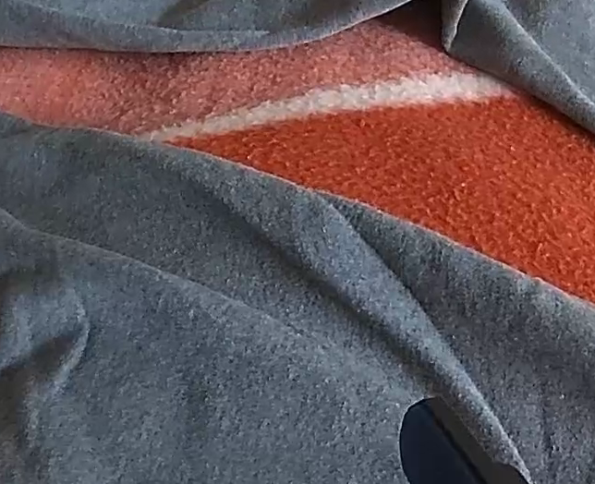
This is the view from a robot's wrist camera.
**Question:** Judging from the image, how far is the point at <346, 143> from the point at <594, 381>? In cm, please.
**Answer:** 15.3 cm.

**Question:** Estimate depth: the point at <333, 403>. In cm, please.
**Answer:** 17.9 cm.

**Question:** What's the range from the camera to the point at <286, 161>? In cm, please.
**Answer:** 25.7 cm.

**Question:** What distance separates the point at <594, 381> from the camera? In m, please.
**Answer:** 0.173 m.

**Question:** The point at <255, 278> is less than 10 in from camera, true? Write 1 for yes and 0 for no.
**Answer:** 1

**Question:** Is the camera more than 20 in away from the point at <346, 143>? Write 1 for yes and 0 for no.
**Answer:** 0

